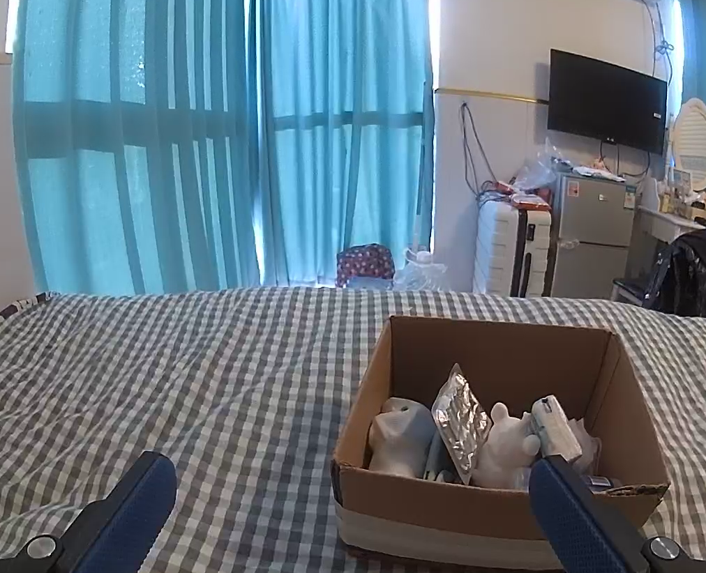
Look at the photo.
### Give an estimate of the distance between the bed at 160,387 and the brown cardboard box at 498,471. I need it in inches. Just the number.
14.1

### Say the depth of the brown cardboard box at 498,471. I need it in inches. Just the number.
11.5

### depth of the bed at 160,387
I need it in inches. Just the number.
17.1

